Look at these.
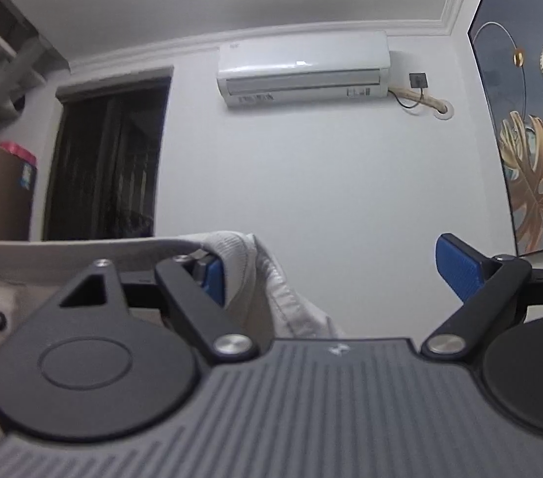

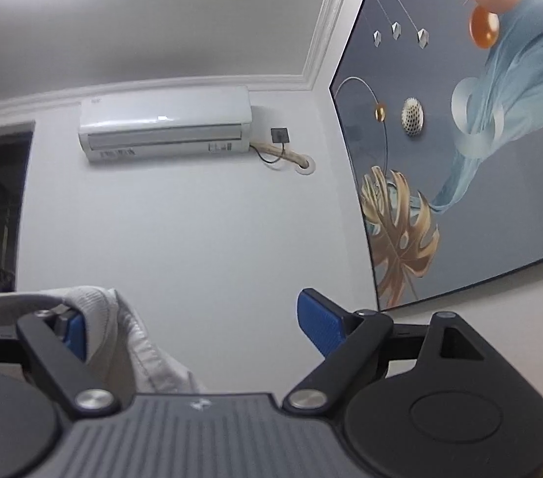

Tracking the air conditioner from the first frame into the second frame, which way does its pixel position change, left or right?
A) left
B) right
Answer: A)
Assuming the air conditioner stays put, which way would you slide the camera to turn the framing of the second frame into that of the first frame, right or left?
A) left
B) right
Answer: A)
